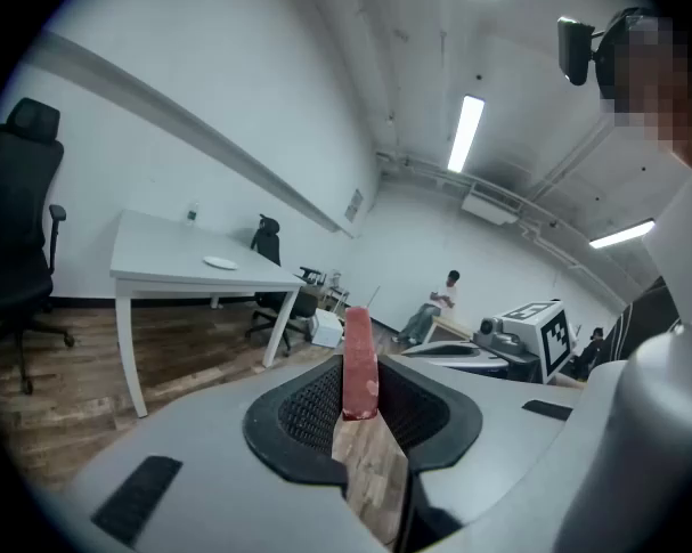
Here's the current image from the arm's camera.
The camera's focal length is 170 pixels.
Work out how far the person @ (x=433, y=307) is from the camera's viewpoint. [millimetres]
2636 millimetres
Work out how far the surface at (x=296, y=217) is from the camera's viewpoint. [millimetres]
2175 millimetres
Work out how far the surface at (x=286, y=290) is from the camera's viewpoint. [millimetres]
1053 millimetres
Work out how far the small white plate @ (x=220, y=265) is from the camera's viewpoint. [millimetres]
723 millimetres
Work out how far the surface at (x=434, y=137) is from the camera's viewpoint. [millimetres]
1880 millimetres
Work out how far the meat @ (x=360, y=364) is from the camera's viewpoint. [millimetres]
100 millimetres
